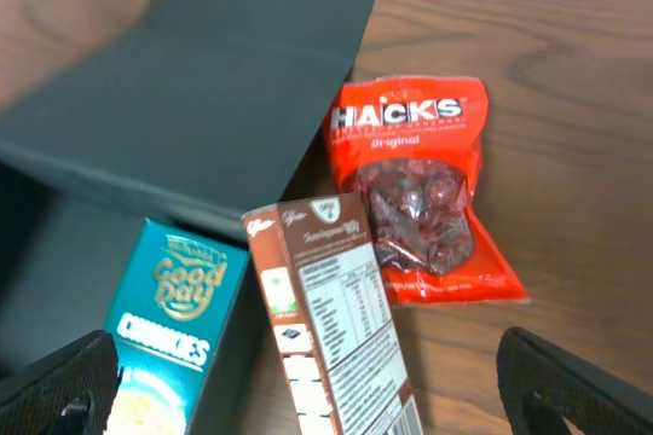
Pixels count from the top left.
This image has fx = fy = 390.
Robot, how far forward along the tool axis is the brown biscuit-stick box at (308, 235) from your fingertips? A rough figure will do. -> 9 centimetres.
